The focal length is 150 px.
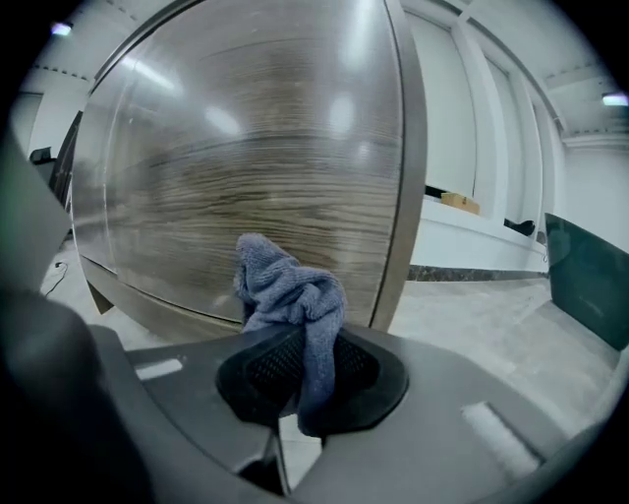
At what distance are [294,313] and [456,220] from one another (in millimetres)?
887

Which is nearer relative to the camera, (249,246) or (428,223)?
(249,246)

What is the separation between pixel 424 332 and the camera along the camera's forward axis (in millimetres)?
421

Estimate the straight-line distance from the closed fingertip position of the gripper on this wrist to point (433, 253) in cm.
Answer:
79.9

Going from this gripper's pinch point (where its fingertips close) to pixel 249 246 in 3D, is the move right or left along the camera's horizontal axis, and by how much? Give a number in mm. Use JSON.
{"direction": "left", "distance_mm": 42}

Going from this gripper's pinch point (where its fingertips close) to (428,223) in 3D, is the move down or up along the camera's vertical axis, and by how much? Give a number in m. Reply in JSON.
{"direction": "up", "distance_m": 0.169}

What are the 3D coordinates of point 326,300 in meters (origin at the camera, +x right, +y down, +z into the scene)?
(0.004, 0.034, 0.092)

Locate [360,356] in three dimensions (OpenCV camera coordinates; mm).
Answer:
(22, 60, 69)

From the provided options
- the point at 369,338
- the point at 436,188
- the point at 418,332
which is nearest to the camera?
the point at 369,338

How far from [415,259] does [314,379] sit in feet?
2.420

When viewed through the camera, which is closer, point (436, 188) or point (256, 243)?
point (256, 243)

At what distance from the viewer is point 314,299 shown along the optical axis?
9.1 centimetres

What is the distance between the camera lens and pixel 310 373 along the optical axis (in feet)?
0.284

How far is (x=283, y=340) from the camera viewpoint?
78 millimetres

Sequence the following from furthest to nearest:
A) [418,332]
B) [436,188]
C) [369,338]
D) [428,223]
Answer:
1. [436,188]
2. [428,223]
3. [418,332]
4. [369,338]

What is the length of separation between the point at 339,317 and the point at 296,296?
3.1 cm

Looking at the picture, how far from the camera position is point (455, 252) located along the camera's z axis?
636 millimetres

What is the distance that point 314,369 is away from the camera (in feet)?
0.281

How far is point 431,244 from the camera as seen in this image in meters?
0.630

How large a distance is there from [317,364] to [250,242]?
0.314 ft

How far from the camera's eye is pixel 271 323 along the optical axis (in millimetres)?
95

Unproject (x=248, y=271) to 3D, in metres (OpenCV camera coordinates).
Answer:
(-0.050, 0.016, 0.096)

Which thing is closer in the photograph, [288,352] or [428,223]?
[288,352]

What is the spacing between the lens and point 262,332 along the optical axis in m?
0.083

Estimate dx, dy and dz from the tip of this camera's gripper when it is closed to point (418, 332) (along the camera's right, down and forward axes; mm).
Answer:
(354, 243, 316)

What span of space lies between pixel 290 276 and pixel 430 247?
2.585 ft
